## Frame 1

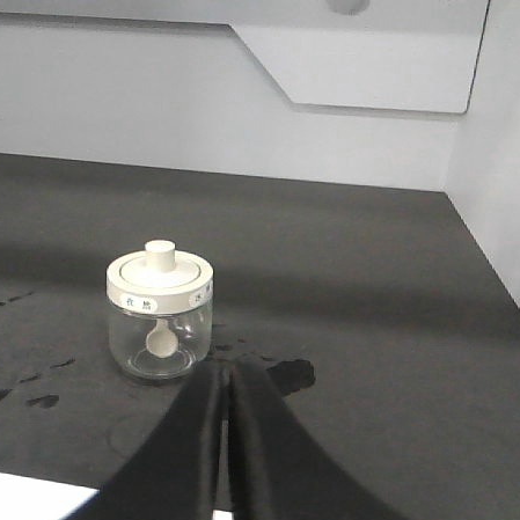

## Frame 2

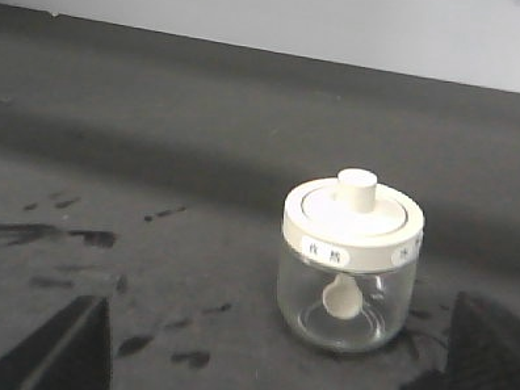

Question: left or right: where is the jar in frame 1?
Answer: Left

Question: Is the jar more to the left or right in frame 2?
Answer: Right

